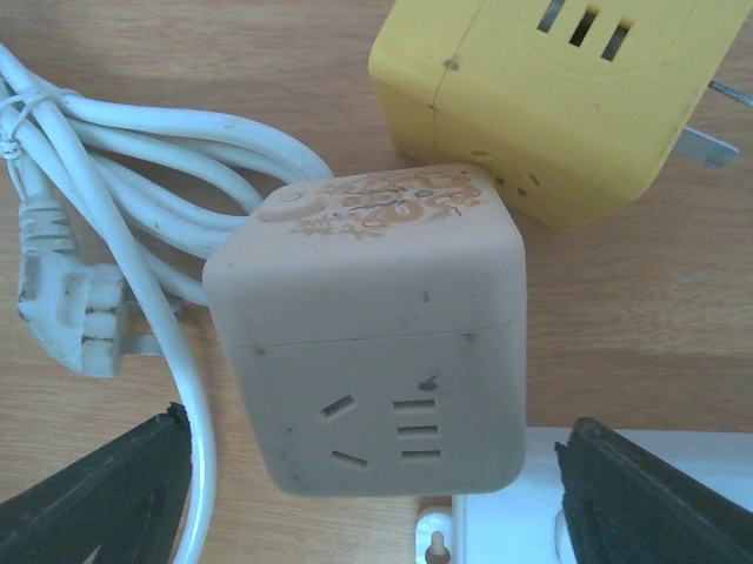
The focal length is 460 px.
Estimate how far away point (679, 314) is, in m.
0.134
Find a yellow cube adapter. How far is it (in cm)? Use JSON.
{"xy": [565, 94], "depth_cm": 8.3}
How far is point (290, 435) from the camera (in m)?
0.089
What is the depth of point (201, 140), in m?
0.142
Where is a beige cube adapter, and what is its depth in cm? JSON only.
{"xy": [372, 341], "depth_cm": 7.8}
